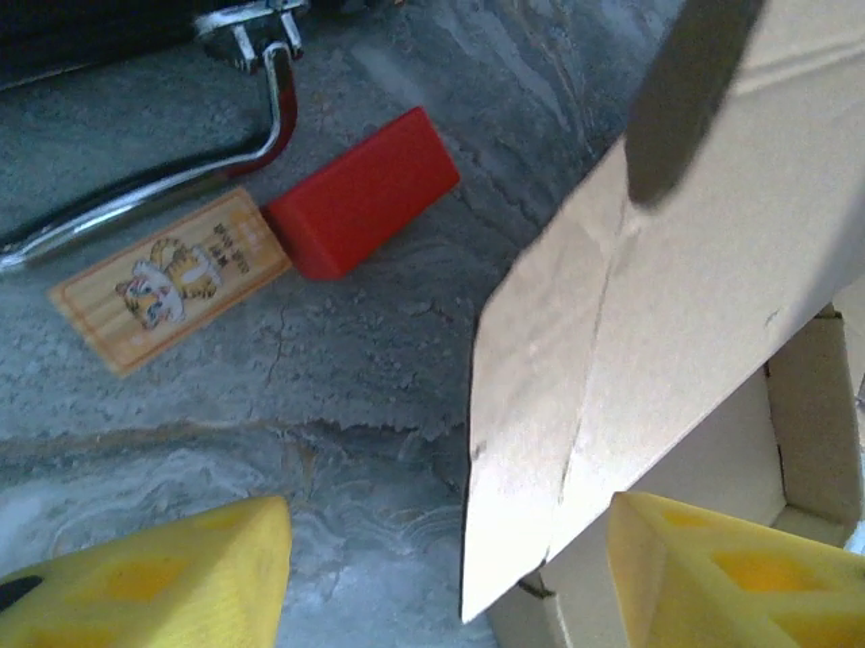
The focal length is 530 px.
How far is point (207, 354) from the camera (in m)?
0.170
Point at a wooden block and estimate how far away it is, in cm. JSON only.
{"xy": [149, 296], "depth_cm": 14.6}
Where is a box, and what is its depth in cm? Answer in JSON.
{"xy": [791, 415], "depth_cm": 38.2}
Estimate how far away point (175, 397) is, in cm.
16.5
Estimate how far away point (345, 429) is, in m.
0.199
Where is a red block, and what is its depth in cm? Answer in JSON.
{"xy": [338, 216], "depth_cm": 16.1}
